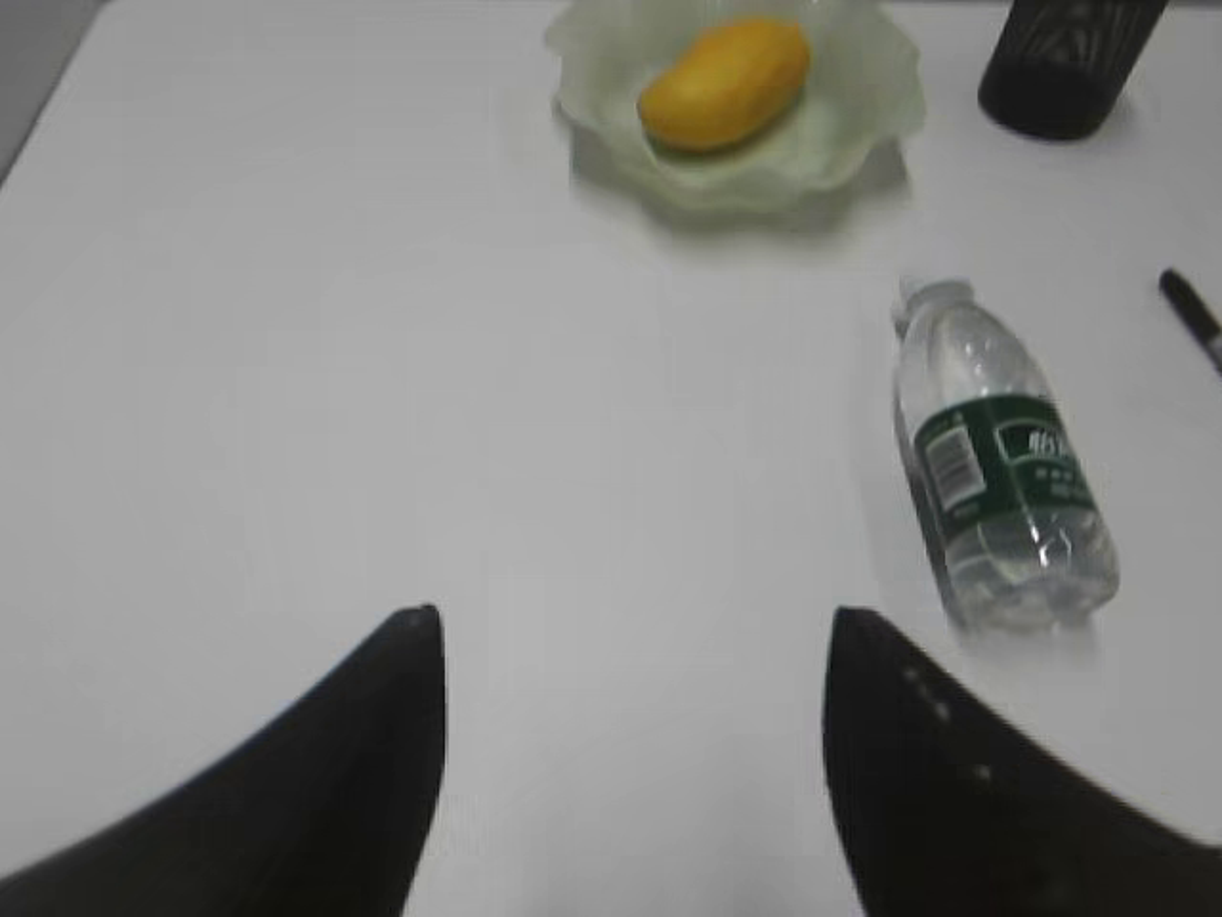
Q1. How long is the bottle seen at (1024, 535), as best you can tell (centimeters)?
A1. ~15.9 cm

